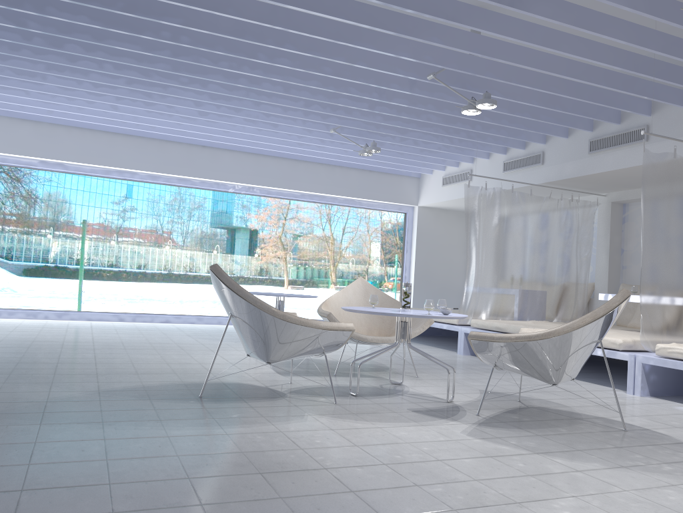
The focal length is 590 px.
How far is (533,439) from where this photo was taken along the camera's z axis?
2.84 m

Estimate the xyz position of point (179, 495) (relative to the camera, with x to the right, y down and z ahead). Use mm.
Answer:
(-504, 744, 1841)

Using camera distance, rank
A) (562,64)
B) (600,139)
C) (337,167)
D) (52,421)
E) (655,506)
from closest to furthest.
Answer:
(655,506)
(52,421)
(562,64)
(600,139)
(337,167)

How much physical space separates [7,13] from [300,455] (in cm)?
405

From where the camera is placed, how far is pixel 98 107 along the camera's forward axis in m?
6.60

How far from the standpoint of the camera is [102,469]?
2035 millimetres

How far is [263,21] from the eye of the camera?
411 centimetres

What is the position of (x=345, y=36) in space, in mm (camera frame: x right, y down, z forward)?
(27, -1619, 4357)

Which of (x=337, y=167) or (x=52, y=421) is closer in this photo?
(x=52, y=421)

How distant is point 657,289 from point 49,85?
19.7 feet

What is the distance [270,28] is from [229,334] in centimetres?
378

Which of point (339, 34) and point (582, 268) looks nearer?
point (339, 34)

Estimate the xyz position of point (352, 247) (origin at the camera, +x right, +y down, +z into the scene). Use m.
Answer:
(0.20, -0.17, 10.96)

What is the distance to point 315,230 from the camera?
35.0 ft

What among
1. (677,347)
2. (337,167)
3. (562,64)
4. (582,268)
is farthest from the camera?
(337,167)

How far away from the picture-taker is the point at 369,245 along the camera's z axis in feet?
36.4

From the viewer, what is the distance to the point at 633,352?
4572 millimetres

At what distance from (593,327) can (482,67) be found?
8.53ft

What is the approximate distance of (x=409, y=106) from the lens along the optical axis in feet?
19.0

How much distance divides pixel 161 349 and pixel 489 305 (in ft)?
11.5

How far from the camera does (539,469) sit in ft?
7.73

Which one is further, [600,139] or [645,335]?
[600,139]

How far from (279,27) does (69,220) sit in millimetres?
6249
